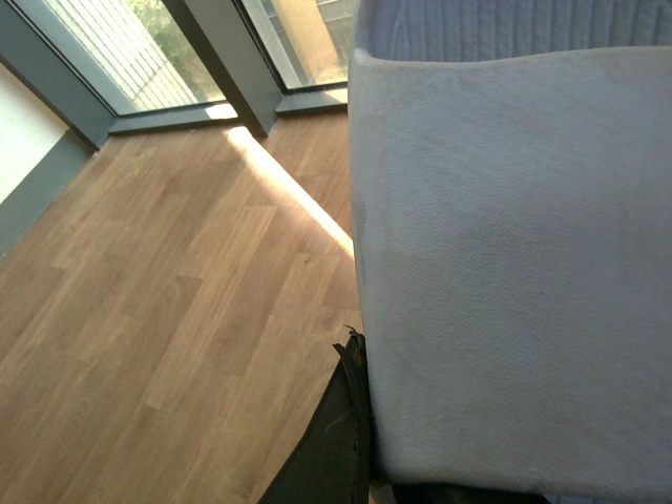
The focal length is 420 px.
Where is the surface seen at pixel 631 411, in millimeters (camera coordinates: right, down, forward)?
(45, 23, 62)

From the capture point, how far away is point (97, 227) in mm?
1520

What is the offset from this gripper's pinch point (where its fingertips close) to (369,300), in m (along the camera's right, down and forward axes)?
(-0.002, -0.013, -0.023)

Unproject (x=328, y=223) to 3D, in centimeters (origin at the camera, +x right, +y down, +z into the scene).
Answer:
(-1.8, -9.1, 110.6)

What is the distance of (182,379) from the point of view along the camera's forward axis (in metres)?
0.97

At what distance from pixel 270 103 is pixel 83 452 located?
3.741 ft

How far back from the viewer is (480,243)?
2.71 inches

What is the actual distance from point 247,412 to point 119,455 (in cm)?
32.1

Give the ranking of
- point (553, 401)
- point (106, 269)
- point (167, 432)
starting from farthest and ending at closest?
1. point (106, 269)
2. point (167, 432)
3. point (553, 401)

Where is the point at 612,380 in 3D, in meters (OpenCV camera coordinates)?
(0.042, 0.019, 0.063)

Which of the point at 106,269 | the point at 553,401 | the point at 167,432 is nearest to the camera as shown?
the point at 553,401

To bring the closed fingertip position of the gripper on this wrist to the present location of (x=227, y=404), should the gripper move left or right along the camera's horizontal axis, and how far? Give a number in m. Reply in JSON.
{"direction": "left", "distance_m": 0.238}

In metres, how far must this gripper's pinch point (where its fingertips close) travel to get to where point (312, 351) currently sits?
0.81

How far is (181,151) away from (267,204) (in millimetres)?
601

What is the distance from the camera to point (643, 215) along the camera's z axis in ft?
0.22

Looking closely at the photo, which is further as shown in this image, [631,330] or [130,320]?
[130,320]

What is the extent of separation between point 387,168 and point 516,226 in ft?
0.08

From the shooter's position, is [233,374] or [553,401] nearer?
[553,401]

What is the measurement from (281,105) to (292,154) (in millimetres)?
254

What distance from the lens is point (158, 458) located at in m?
0.88

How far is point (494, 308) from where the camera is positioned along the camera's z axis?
0.07 metres

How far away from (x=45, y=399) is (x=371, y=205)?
1325mm

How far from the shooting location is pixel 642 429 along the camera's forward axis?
0.06 metres

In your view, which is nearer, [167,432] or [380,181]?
[380,181]

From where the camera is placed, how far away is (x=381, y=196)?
0.08 m

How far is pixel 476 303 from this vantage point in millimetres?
68

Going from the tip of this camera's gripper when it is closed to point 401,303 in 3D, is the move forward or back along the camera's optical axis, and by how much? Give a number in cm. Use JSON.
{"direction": "back", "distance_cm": 2.9}
